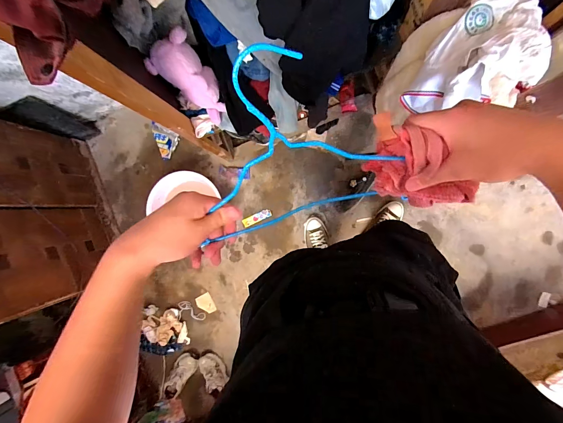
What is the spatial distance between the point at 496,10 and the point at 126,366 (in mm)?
888

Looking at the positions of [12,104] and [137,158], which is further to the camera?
[137,158]

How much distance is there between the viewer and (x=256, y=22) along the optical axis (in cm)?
78.0

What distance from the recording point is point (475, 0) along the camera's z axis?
604 mm

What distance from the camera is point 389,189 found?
382 mm

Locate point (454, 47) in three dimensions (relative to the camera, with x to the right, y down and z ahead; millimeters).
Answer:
(360, -343, 622)

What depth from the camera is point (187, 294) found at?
4.876 ft

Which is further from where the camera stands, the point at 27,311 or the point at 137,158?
the point at 137,158

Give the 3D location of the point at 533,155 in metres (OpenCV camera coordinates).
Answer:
(0.224, -0.050, 0.265)

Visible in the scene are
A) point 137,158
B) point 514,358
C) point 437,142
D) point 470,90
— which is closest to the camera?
point 437,142

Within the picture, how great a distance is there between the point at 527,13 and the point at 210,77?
0.76 m

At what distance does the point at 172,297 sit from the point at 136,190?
58.6 centimetres

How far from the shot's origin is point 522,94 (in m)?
0.62

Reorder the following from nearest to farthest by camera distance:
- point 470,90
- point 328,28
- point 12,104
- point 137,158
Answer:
point 470,90
point 328,28
point 12,104
point 137,158

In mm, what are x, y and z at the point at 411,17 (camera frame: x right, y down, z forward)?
(347, -515, 792)

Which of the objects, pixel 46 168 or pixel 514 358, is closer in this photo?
pixel 514 358

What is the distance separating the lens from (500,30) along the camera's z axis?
598mm

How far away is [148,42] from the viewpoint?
80.1cm

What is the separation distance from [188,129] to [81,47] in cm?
42.9

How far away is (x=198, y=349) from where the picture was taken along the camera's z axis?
1462mm

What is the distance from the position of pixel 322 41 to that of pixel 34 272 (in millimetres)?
1306

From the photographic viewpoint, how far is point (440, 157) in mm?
319

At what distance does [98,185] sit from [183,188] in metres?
0.51
